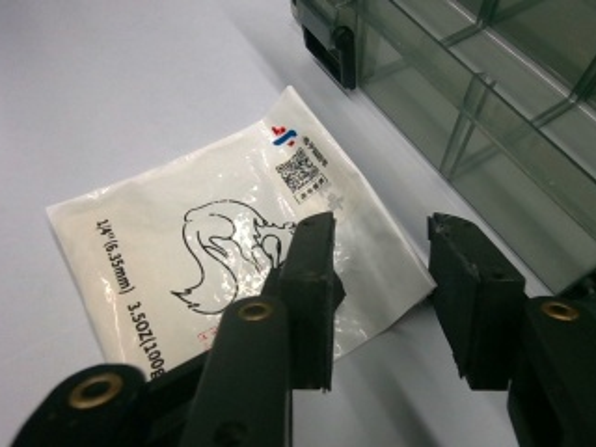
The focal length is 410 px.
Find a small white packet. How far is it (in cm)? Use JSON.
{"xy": [174, 237], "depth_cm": 11.7}
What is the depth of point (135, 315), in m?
0.11
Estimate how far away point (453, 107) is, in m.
0.10
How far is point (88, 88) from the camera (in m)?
0.15
